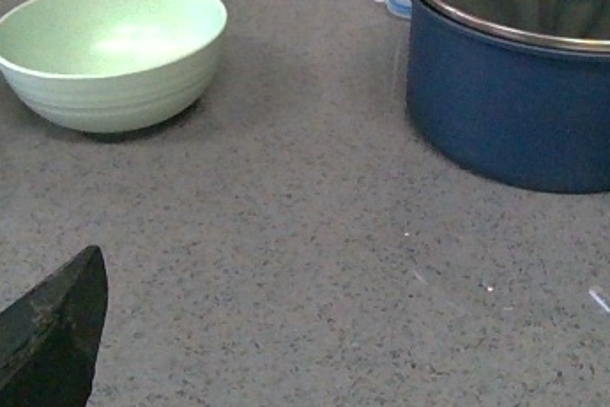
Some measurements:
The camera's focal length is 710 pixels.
The green bowl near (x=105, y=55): left or right of the hand?
Answer: Left.
From the fingertips, how far forward (along the gripper axis) is the green bowl?
Answer: 13.5 inches.
